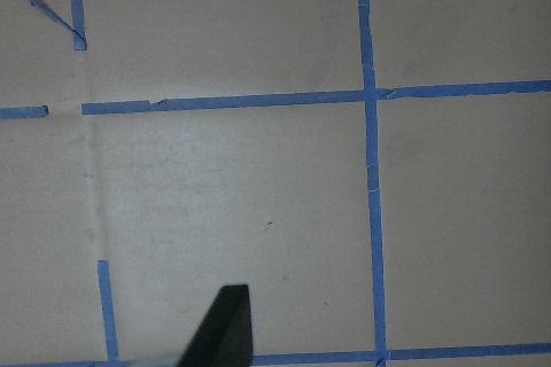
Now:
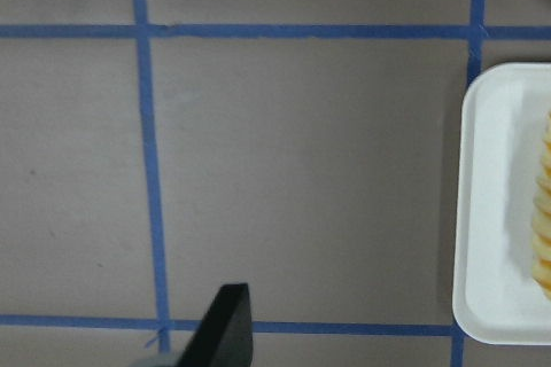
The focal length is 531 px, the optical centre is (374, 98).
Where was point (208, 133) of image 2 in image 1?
[423, 179]
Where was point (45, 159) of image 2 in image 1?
[280, 211]
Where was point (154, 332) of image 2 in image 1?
[373, 362]
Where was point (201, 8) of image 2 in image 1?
[420, 74]
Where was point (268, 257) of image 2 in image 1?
[474, 286]
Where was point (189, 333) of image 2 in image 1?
[403, 361]
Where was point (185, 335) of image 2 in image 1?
[399, 364]
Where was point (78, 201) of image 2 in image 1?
[308, 246]
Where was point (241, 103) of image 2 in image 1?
[452, 151]
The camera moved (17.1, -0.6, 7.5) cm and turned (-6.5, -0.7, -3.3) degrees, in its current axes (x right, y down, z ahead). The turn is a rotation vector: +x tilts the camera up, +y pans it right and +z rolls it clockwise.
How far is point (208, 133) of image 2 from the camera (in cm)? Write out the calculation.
Same point in image 1: (423, 179)
Lens distortion: small
With the camera's turn undone = (423, 179) rotated by (6.5, 0.7, 3.3) degrees = (426, 121)
Parallax in x = 426 - 208 = 218 px
Pixels from centre = 426 - 374 = 52 px
Depth = (focal length * move right - pixels from centre * move ahead) / parallax = (531 * 17.1 - 52 * 7.5) / 218 = (9080.1 - 390) / 218 = 8690.1 / 218 = 39.9 cm
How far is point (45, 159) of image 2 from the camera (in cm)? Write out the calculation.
Same point in image 1: (280, 211)
Lens distortion: small
With the camera's turn undone = (280, 211) rotated by (6.5, 0.7, 3.3) degrees = (284, 144)
Parallax in x = 284 - 45 = 239 px
Pixels from centre = 284 - 374 = -90 px
Depth = (focal length * move right - pixels from centre * move ahead) / parallax = (531 * 17.1 - (-90) * 7.5) / 239 = (9080.1 - (-675)) / 239 = 9755.1 / 239 = 40.8 cm
